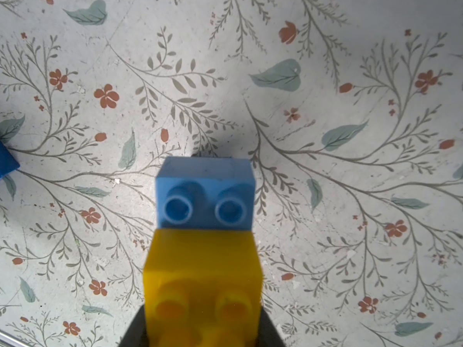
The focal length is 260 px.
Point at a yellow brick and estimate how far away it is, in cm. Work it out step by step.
Location: (201, 269)
Endpoints: (145, 318), (258, 318)
Size in the image = 258 - 145 = 113 px
Physical size ≈ 3.1 cm
Depth = focal length · physical size / size in the image = 260 · 3.1 / 113 = 7.1 cm
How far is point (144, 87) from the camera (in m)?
0.182
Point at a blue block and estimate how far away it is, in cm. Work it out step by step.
Location: (204, 187)
Endpoints: (155, 192), (254, 194)
Size in the image = √((254 - 155)² + (194 - 192)²) = 99 px
Physical size ≈ 3.2 cm
Depth = focal length · physical size / size in the image = 260 · 3.2 / 99 = 8.4 cm
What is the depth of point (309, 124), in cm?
18.5
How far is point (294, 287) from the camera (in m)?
0.235
